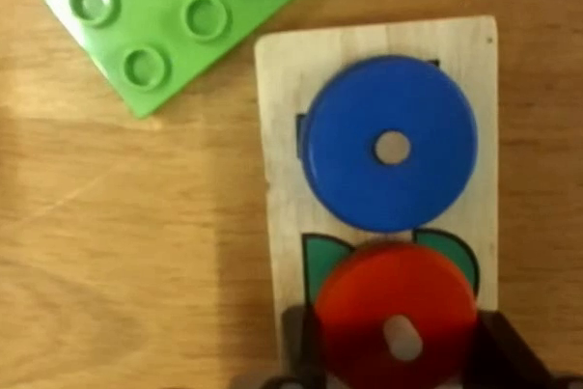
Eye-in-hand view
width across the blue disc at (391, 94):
3.7 cm
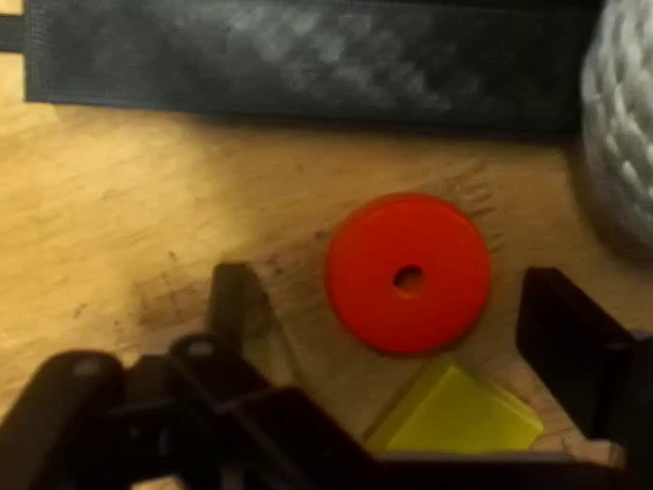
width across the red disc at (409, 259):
3.6 cm
